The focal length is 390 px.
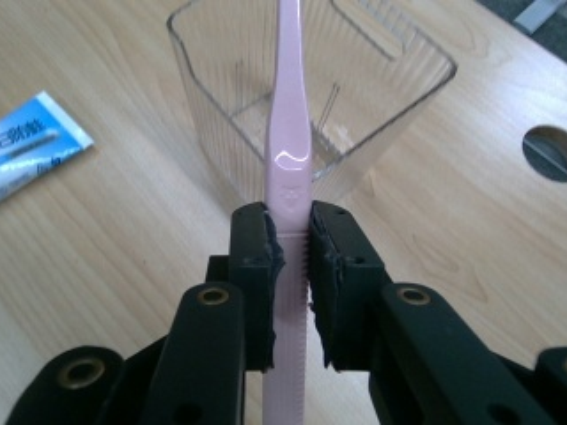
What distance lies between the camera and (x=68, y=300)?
230mm

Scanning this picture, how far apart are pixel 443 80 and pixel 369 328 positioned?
142mm

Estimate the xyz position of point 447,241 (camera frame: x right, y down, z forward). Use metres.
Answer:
(0.112, 0.020, 0.273)

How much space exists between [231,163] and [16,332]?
166 mm

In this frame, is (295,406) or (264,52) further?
(264,52)

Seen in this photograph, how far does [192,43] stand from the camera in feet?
0.666

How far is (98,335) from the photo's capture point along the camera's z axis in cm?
22.5

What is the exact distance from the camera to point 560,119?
32.2 centimetres

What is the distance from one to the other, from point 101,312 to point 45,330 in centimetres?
3.5

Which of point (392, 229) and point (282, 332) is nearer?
point (282, 332)

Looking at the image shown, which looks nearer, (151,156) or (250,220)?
(250,220)

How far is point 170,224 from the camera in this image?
25.5cm

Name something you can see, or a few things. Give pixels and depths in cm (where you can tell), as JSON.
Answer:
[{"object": "worktop", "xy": [555, 153], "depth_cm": 32.7}, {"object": "clear ribbed square plastic cup", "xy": [374, 98]}, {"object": "pink handle", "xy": [287, 266]}]

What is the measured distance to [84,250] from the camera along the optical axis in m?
0.242

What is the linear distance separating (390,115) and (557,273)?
165 mm

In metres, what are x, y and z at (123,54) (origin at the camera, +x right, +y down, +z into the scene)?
(-0.129, -0.127, 0.299)

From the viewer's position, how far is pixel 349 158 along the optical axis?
0.561 feet

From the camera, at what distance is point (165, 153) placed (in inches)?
10.73
